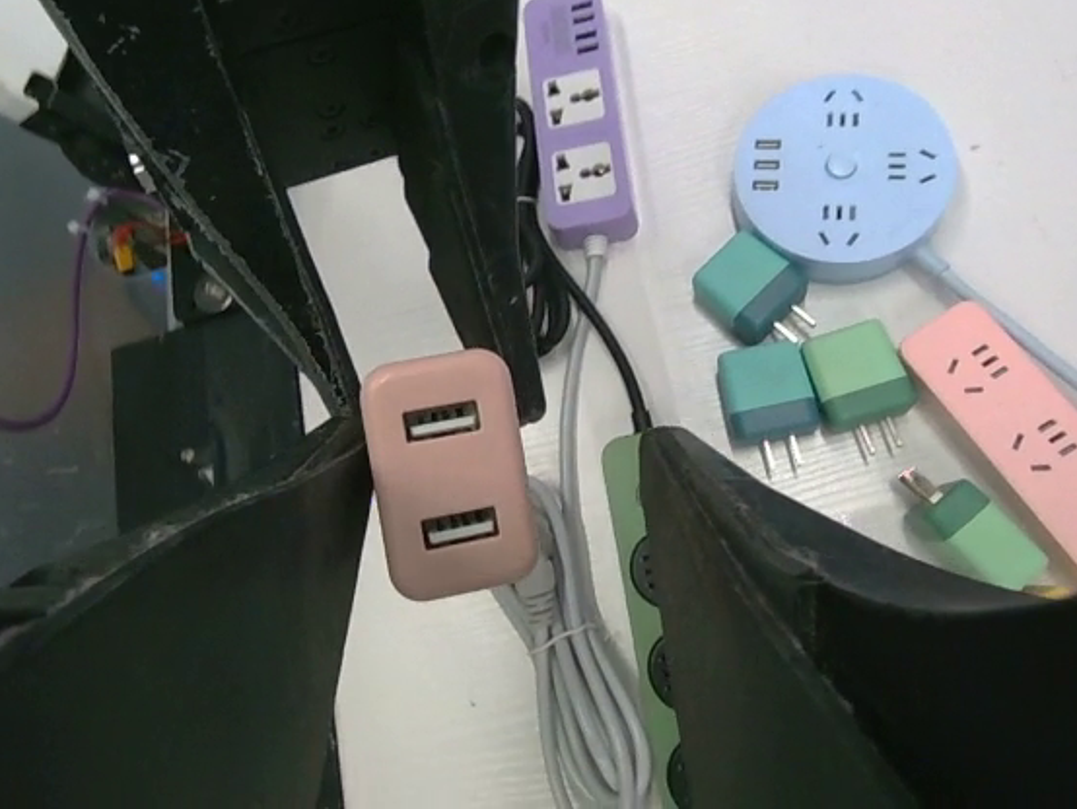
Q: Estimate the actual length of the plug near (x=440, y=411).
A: 3.9 cm
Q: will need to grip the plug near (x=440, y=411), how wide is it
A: 2.5 cm
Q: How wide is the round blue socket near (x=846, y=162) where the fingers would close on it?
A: 10.7 cm
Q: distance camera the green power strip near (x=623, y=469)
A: 37.7 cm
